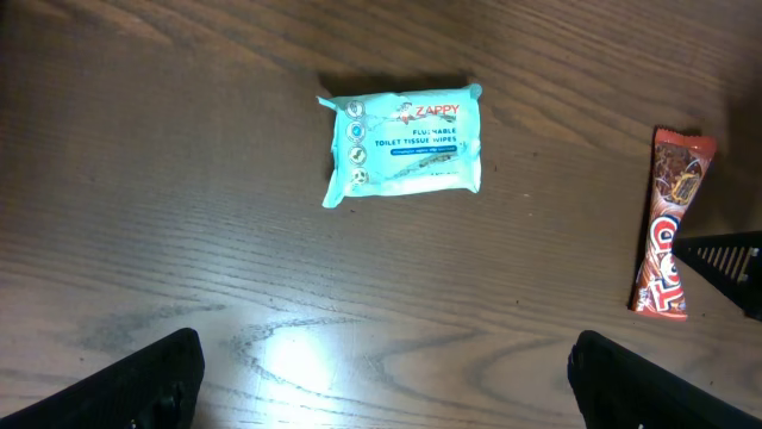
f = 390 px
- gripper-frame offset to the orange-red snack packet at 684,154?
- right by 0.286 metres, then down by 0.036 metres, then forward by 0.283 metres
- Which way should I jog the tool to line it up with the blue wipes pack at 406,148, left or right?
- right
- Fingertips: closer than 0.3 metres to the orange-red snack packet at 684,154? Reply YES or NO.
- NO
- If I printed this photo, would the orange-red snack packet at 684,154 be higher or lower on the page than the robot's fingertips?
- higher
